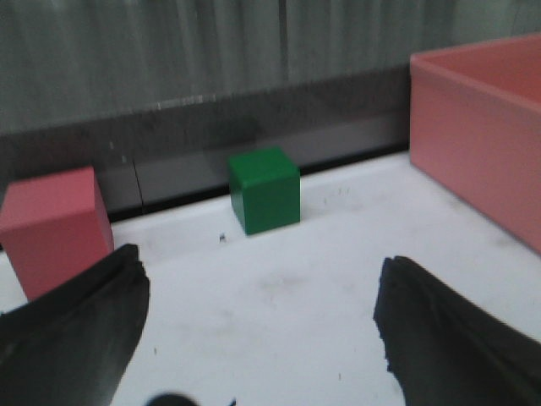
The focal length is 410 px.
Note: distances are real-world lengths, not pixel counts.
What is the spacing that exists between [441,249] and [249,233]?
5.83 inches

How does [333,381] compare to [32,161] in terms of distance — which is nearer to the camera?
[333,381]

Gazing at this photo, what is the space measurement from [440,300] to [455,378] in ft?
0.047

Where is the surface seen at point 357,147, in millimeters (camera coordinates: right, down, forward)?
(90, -38, 431)

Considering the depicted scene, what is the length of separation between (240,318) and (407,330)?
18.7cm

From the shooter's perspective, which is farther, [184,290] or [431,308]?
[184,290]

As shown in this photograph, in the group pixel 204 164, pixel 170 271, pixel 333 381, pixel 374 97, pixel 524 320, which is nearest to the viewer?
pixel 333 381

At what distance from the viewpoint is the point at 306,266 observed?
12.05 inches

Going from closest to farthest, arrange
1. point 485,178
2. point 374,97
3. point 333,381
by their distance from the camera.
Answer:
point 333,381 < point 485,178 < point 374,97

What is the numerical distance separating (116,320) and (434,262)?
261 millimetres

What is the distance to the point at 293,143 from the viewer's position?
39.7 centimetres

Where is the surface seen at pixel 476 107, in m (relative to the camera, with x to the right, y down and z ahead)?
(0.157, -0.058, 0.319)

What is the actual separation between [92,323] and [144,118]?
0.875ft

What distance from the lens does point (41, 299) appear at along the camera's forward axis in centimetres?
8.0

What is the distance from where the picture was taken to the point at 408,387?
9.5 centimetres

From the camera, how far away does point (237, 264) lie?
12.25 inches

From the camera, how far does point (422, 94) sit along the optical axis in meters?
0.377

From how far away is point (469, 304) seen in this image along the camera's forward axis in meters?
0.083

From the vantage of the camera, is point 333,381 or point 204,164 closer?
point 333,381

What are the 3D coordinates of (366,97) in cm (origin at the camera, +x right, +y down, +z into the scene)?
(9.1, -8.3, 39.6)

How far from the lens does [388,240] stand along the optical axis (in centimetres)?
32.7

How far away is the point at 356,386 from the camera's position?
22.5cm

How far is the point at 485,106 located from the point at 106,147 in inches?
11.50
